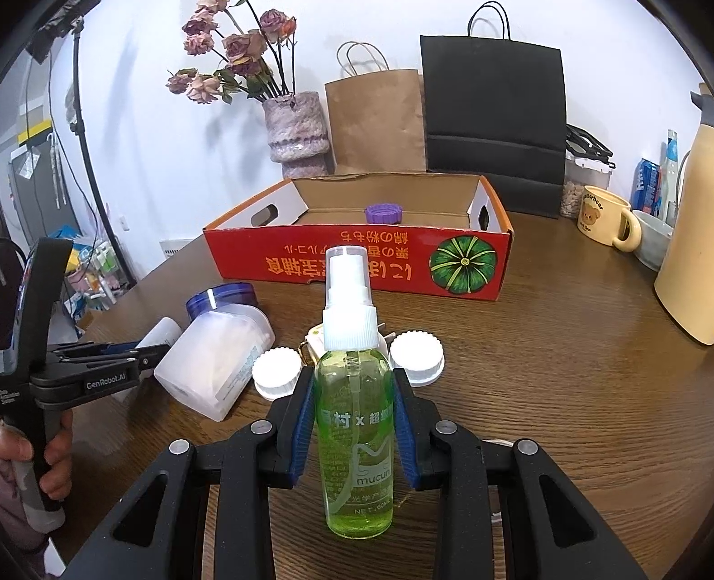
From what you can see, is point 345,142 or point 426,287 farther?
point 345,142

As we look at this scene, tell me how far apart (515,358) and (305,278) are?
214 millimetres

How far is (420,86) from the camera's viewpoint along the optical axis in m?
0.421

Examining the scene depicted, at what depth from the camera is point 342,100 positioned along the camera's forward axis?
0.482m

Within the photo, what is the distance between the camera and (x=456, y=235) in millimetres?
210

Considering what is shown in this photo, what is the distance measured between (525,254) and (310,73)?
589 millimetres

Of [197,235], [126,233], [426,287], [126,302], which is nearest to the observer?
[426,287]

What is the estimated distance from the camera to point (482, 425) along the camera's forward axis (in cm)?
14.4

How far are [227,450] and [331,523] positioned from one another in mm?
72

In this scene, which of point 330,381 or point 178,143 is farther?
point 178,143

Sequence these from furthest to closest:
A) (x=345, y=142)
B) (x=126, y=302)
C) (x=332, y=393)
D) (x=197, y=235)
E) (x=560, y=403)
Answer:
(x=197, y=235)
(x=345, y=142)
(x=126, y=302)
(x=560, y=403)
(x=332, y=393)

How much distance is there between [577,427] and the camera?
0.123 metres

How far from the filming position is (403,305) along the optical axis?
0.812 feet

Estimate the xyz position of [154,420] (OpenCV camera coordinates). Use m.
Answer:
(-0.162, 0.102, 0.160)

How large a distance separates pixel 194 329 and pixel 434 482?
199 mm

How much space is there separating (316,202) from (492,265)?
34.7 centimetres

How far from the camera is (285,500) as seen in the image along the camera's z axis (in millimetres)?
118

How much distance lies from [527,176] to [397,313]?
14.61 inches

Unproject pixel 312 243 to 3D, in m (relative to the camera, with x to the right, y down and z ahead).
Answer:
(-0.041, -0.044, 0.255)

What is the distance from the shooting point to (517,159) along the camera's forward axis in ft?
1.246

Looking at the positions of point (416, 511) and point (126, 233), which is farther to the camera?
point (126, 233)

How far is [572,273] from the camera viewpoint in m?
0.260

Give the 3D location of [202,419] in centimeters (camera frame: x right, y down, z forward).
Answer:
(-11.3, 9.3, 16.3)
